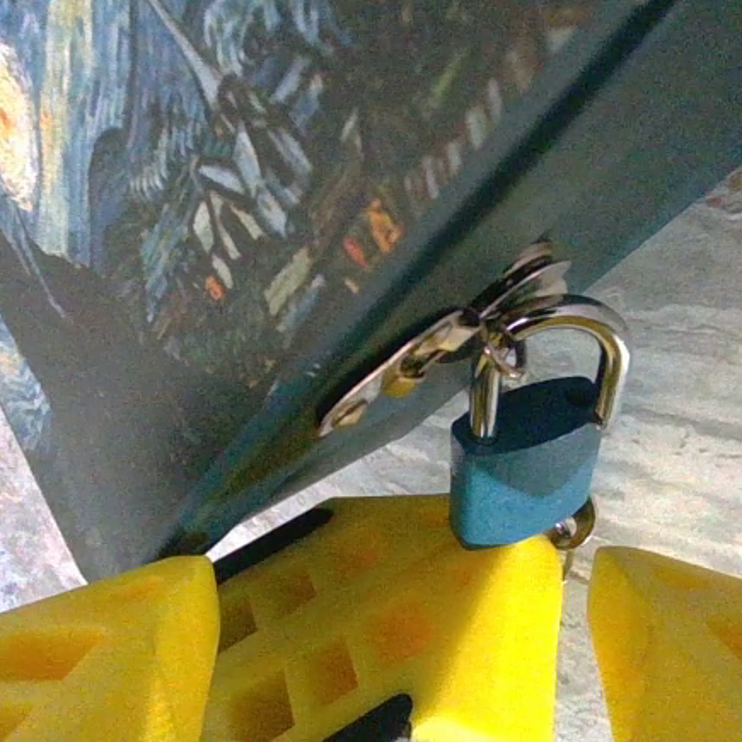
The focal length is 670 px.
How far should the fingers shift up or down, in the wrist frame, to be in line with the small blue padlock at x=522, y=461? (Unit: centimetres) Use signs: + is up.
+1.4
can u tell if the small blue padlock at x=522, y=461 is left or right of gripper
right
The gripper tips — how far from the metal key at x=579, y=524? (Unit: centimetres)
4.2
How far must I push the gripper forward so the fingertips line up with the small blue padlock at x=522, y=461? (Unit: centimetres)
1.0
